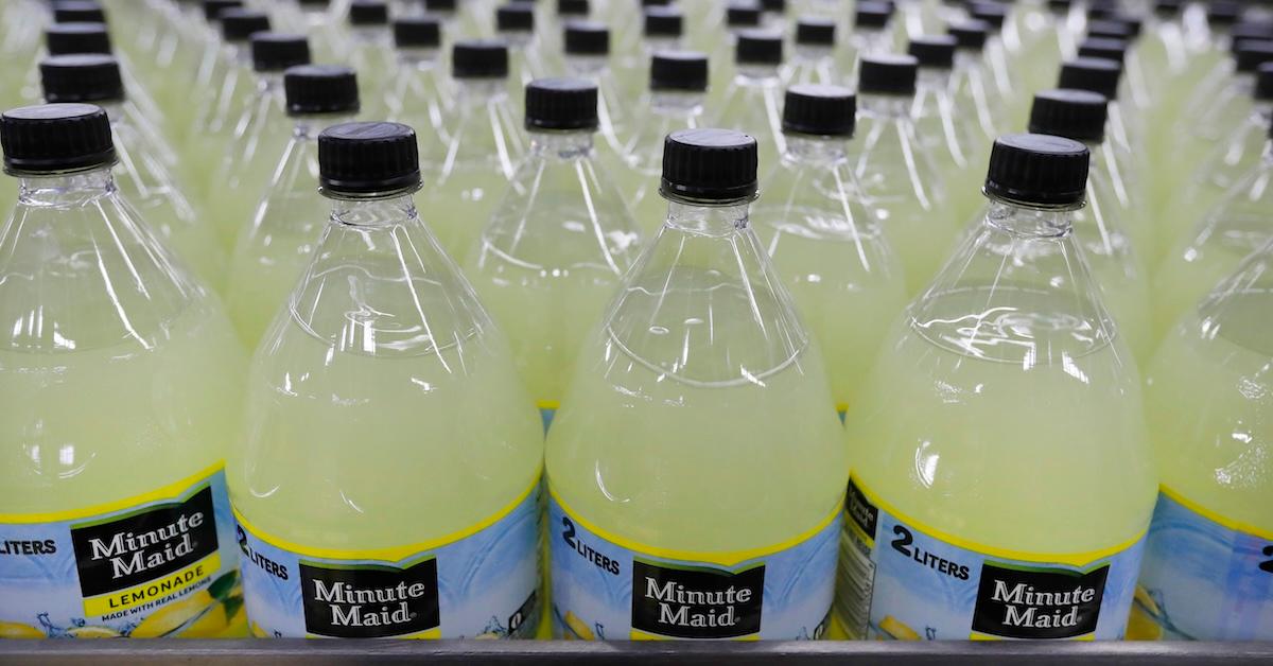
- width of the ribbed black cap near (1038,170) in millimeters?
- 30 millimeters
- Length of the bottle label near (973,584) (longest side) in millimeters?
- 98 millimeters
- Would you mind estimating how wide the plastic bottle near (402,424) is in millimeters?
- 100 millimeters
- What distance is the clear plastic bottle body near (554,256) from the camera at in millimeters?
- 568 millimeters
